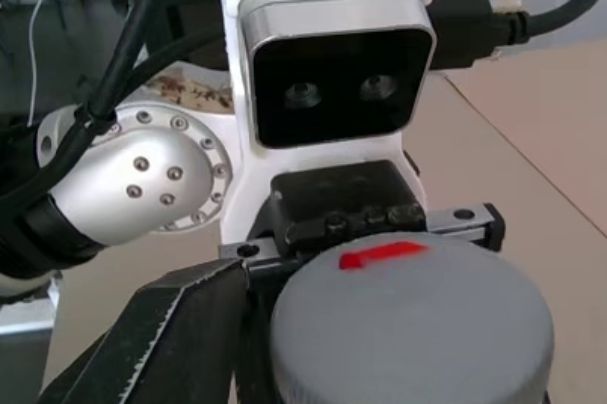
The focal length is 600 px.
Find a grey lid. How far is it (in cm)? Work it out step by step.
Location: (412, 356)
Endpoints: (272, 346), (551, 346)
Size in the image = 551 - 272 = 279 px
True size ≈ 4.2 cm
Distance from the camera = focal length · true size / size in the image = 600 · 4.2 / 279 = 9.0 cm
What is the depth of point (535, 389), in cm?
8.5
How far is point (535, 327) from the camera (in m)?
0.09
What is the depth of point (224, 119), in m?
0.23
